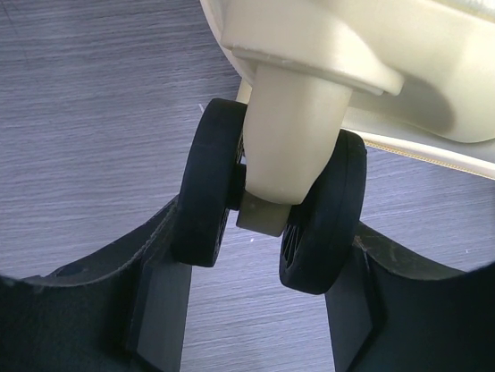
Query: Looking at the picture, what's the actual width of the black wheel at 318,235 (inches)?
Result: 0.7 inches
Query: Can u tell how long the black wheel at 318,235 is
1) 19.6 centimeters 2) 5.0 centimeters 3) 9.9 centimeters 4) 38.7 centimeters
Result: 2)
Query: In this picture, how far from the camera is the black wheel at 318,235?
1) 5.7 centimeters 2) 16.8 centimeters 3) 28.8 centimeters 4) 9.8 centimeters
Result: 4)
